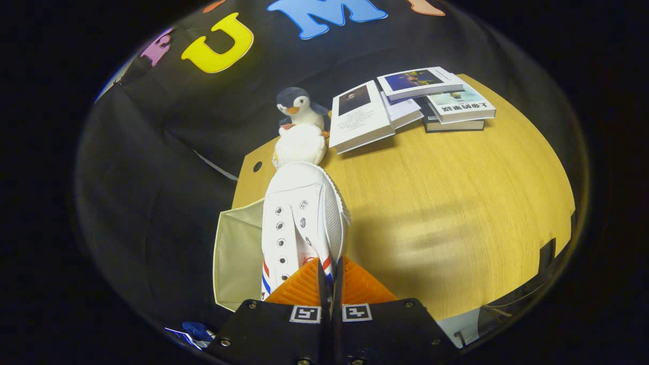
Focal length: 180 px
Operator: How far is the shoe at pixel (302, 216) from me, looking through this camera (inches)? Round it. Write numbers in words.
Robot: Six inches.
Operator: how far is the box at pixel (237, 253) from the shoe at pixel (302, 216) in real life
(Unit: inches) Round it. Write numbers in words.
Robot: Thirteen inches.
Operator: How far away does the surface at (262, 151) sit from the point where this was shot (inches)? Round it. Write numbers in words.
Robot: Thirty-two inches.
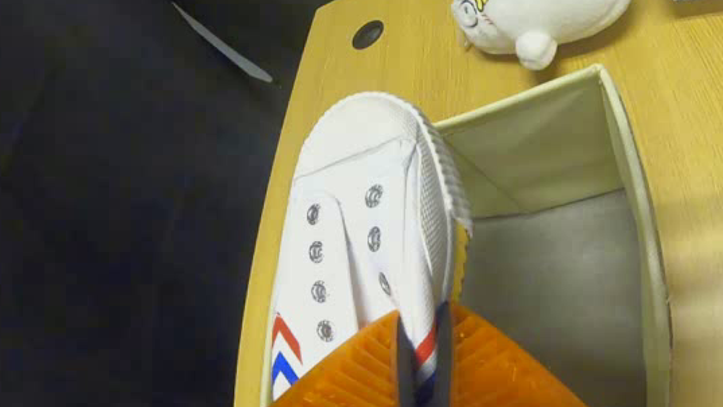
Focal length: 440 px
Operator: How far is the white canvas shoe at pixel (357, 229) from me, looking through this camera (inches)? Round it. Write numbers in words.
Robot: Six inches.
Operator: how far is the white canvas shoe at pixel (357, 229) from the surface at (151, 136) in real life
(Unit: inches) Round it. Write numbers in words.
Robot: Thirty-one inches.
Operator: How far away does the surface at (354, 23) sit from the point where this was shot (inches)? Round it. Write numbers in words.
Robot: Twenty-six inches.
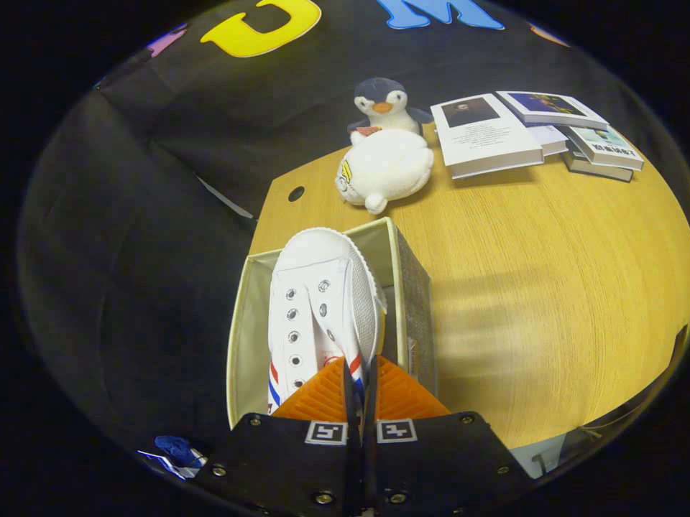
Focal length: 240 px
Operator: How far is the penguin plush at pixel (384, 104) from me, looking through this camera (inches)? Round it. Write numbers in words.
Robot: Fourteen inches.
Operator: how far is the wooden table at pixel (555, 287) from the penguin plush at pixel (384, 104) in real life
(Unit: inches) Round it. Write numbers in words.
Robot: Eighteen inches.
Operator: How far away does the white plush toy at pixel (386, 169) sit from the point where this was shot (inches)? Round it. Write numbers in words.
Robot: Fourteen inches.
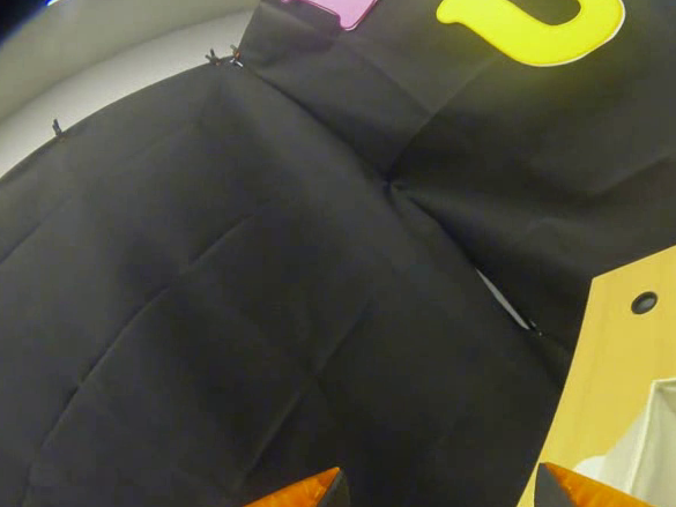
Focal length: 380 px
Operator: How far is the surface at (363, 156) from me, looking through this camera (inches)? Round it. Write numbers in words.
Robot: Thirty-nine inches.
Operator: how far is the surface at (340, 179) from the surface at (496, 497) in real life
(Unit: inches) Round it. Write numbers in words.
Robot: Forty inches.
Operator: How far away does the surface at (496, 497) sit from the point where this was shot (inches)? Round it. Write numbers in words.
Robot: Twenty-eight inches.
